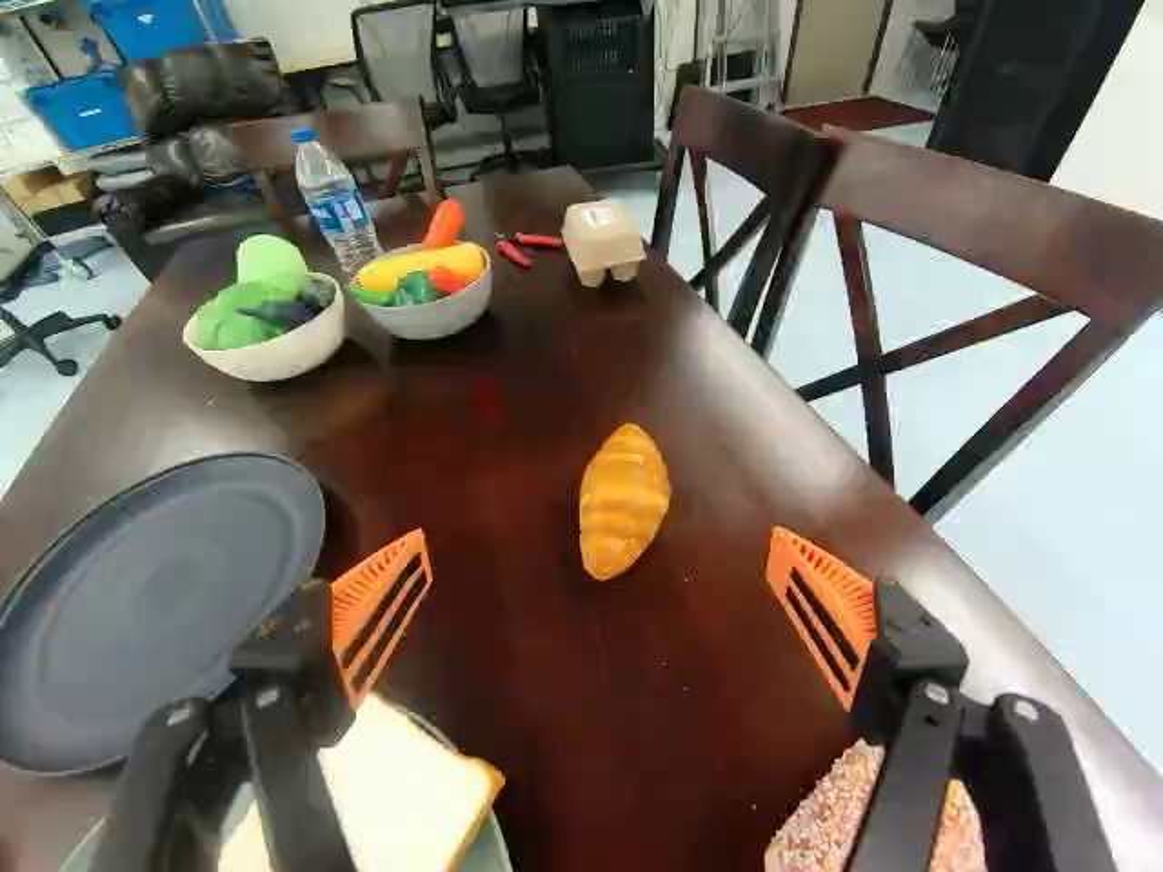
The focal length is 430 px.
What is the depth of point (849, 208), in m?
0.537
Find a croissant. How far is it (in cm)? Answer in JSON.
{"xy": [622, 502], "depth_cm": 31.1}
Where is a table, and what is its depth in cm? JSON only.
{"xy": [607, 727], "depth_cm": 25.4}
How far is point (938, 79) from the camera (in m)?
3.697
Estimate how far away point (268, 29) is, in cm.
243.0
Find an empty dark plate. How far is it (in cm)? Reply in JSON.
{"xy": [166, 598], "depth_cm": 32.5}
